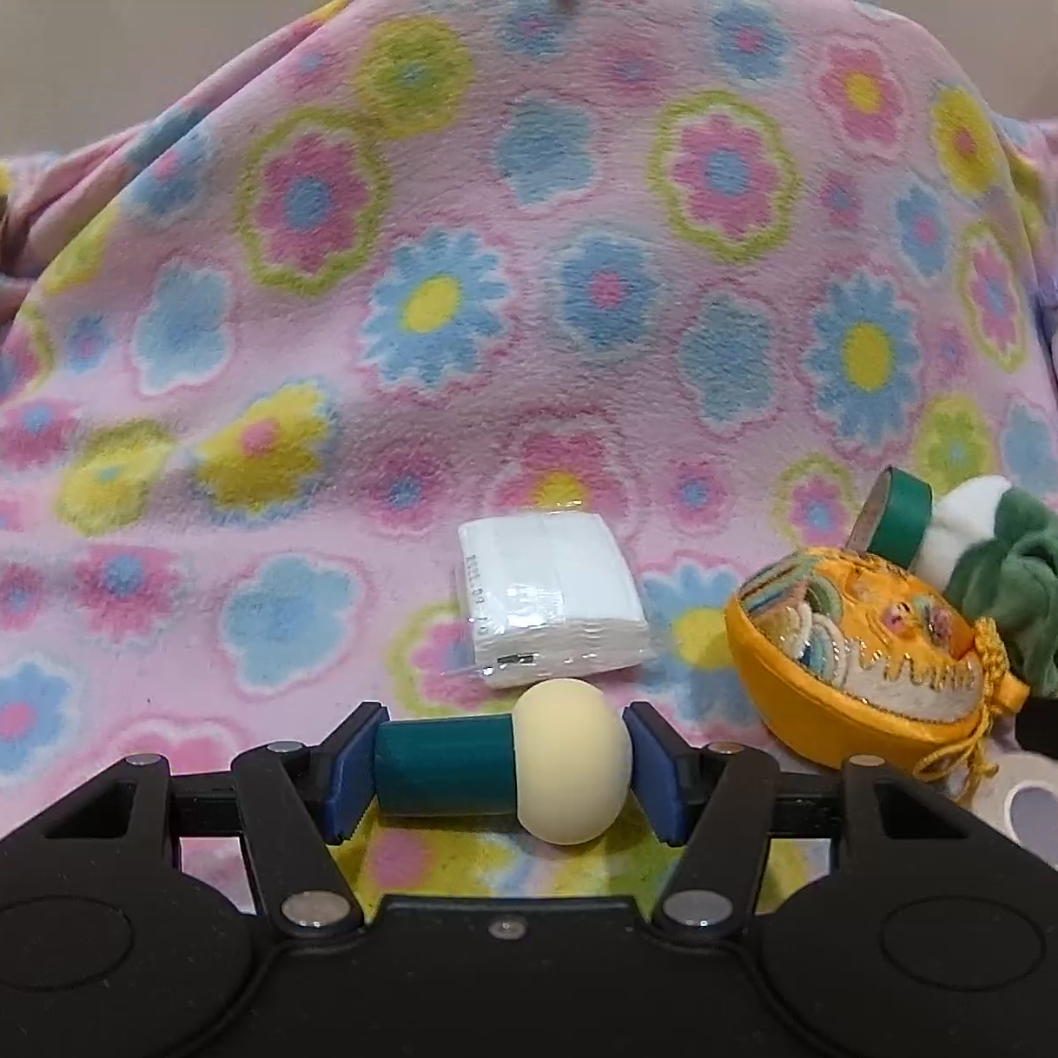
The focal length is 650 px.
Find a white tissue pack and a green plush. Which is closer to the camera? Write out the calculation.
White tissue pack: pixel (552, 600), depth ~ 18.0 cm
Green plush: pixel (1026, 583), depth ~ 14.8 cm
Compare the depths: 14.8 < 18.0
Closer: green plush
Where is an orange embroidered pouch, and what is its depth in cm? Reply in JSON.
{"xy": [861, 661], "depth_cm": 12.8}
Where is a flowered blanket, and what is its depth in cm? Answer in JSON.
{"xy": [418, 348], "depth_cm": 23.4}
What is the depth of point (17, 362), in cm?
24.5
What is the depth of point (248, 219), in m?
0.232
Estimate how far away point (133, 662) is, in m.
0.179
